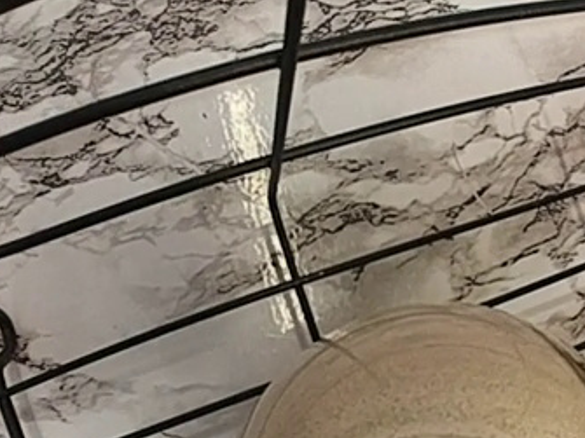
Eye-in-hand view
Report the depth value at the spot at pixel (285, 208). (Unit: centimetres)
20.2 cm, roughly.
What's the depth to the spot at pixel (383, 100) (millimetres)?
Roughly 211 mm.
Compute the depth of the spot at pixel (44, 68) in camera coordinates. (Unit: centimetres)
Roughly 20.3 cm.
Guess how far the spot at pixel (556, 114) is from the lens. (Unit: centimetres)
21.7 cm from the camera.
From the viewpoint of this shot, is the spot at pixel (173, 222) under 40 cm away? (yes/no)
yes
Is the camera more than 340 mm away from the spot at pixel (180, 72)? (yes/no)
no
